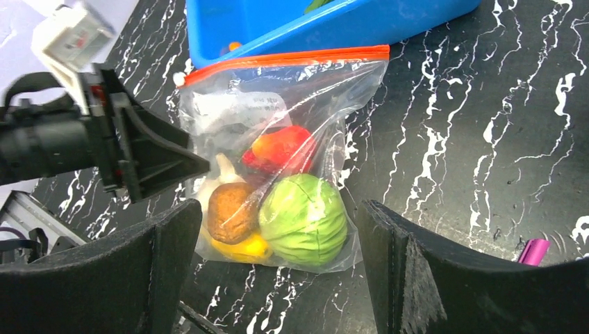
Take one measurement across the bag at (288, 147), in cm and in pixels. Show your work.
True size ≈ 22.0 cm
Edges: (282, 54), (298, 268)
Size in pixels = √((298 - 282)² + (268 - 54)²) = 215 px
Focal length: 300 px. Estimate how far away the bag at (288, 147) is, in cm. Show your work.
Distance from the camera = focal length × true size / size in pixels = 300 × 22.0 / 215 = 30.7 cm
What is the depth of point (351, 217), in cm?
36.7
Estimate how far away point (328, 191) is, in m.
0.312
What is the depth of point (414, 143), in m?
0.365
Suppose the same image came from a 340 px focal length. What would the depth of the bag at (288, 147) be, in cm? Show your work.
Distance from the camera = focal length × true size / size in pixels = 340 × 22.0 / 215 = 34.8 cm
